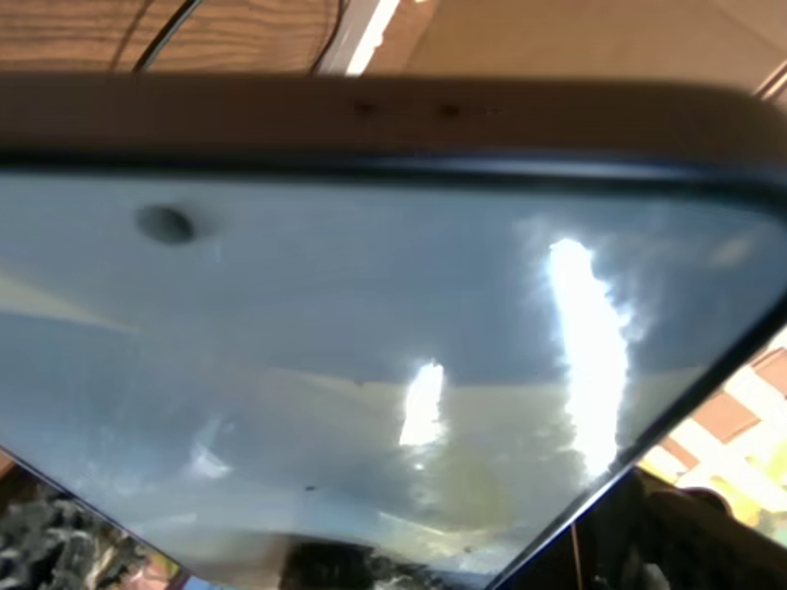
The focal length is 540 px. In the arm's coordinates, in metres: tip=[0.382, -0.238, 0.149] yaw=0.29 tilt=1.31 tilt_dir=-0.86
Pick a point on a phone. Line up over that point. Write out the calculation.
Phone: at (443, 361)
Where the gripper would land: (350, 484)
Gap right in the picture ≈ 0.027 m
Gap up in the picture ≈ 0.043 m
Picture right, in the arm's axes = (cos(yaw), sin(yaw)) = (cos(0.29), sin(0.29)) = (0.958, 0.286)
Picture up, in the arm's axes = (-sin(yaw), cos(yaw)) = (-0.286, 0.958)
Move = gap right · picture right + gap up · picture up = 0.027 · (0.958, 0.286) + 0.043 · (-0.286, 0.958) = (0.014, 0.049) m
Goal = tip + move = (0.382, -0.238) + (0.014, 0.049) = (0.396, -0.189) m
Distance to move = √(0.014² + 0.049²) = 0.051 m
Lined up before moving (within 0.02 m)? 0.051 ≥ 0.02, so no
